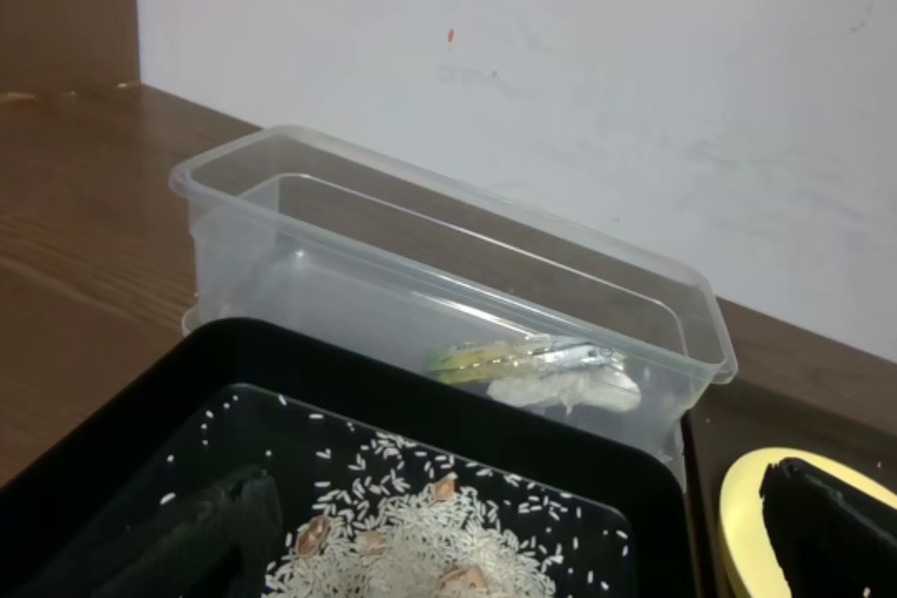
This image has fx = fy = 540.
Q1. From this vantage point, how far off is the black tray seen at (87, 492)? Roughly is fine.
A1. About 8 inches.

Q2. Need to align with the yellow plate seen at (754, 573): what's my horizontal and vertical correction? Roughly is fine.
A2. Right by 5 inches and down by 8 inches.

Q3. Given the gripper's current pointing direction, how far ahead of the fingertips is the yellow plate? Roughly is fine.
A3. About 5 inches.

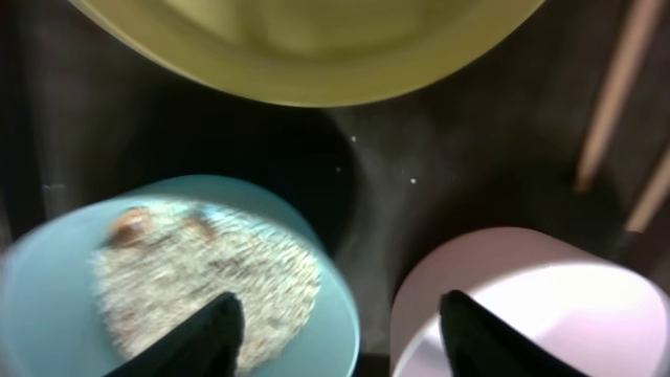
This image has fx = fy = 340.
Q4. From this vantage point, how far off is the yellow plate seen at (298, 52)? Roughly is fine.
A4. About 5 inches.

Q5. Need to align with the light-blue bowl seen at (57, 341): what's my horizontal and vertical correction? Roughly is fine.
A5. Left by 4 inches and down by 1 inch.

